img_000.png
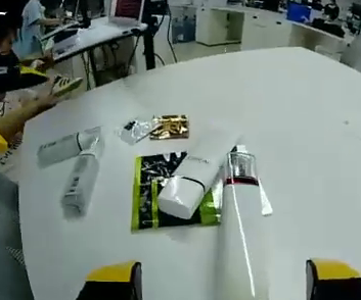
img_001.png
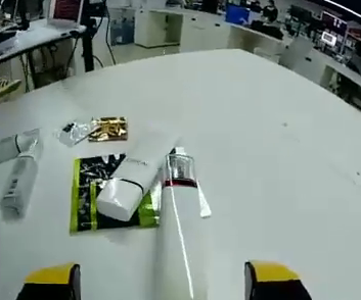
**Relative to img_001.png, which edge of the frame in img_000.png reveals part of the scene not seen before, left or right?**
left

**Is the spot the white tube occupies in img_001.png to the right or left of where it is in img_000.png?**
left

